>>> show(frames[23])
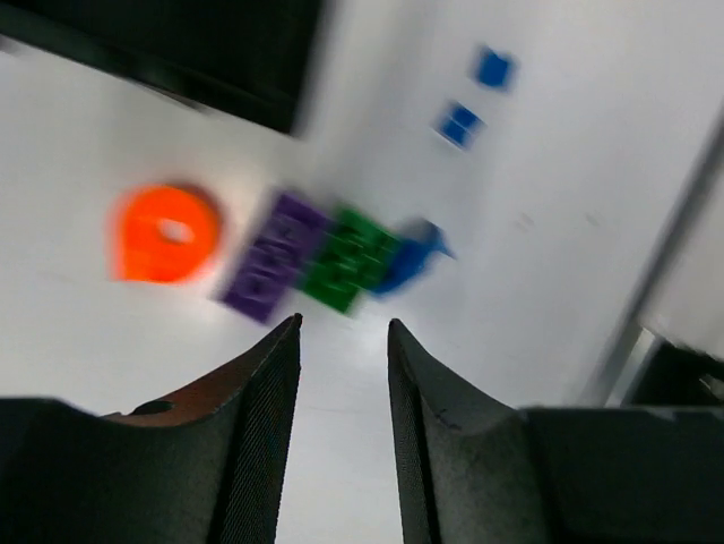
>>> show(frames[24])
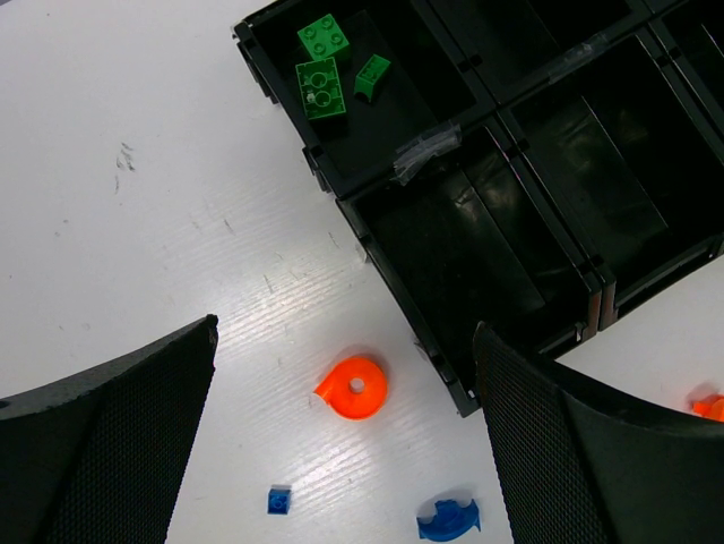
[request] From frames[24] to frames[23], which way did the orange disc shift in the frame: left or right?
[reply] left
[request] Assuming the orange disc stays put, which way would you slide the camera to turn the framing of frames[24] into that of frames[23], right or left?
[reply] right
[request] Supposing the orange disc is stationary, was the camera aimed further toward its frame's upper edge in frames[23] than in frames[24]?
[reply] no
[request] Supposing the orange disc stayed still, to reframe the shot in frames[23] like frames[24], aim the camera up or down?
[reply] up
